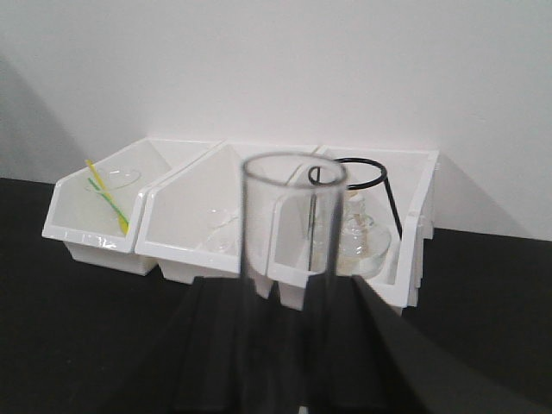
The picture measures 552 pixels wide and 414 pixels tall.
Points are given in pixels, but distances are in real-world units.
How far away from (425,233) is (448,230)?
43 millimetres

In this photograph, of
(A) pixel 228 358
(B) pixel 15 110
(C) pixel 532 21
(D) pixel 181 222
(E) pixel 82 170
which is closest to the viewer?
(A) pixel 228 358

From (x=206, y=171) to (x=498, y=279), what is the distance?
1.288ft

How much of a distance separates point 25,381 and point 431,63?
555 mm

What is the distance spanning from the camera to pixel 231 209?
2.157 feet

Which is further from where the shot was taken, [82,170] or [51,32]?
[51,32]

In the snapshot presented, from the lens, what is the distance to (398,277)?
15.43 inches

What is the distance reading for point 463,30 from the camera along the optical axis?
48.2 centimetres

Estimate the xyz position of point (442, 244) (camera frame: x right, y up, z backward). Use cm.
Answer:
(21.7, -6.6, -55.9)

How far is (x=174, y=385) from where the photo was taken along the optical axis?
0.239 feet

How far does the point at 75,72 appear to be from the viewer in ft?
2.434

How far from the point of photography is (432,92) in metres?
0.522

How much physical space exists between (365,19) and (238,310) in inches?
19.59

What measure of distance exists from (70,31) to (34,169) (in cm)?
34.3

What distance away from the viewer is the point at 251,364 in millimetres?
89

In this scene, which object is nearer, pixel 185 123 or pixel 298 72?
pixel 298 72

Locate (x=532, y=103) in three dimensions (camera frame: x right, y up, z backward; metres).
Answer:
(0.288, 0.102, -0.485)

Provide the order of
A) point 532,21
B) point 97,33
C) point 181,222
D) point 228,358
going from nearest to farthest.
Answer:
point 228,358 < point 532,21 < point 181,222 < point 97,33

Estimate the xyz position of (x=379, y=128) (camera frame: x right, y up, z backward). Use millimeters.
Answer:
(136, 87, -568)

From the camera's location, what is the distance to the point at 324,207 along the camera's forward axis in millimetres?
116

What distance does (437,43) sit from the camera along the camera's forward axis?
498mm

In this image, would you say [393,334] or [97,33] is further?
[97,33]

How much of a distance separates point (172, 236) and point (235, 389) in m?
0.483
